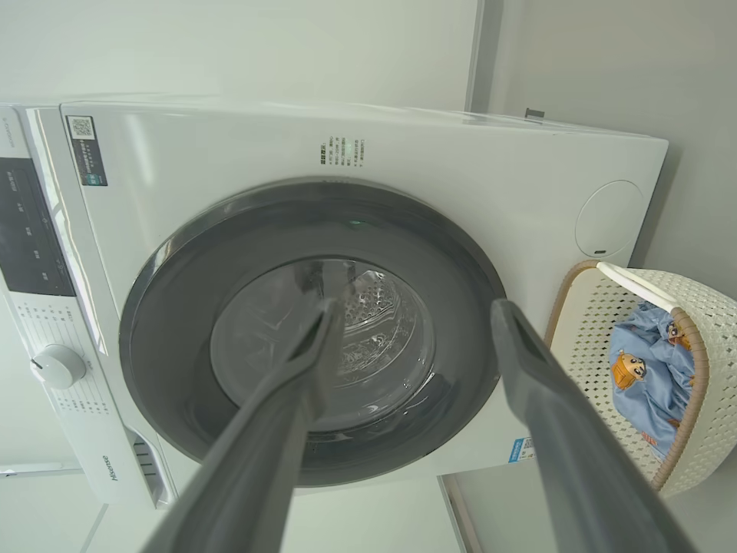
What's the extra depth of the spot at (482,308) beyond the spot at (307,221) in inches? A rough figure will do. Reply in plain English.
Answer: Roughly 3in farther from the camera.
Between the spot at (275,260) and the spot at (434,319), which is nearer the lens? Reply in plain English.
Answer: The spot at (275,260), I think.
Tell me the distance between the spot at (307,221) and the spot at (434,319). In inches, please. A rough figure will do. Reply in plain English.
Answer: It comes to 8in.
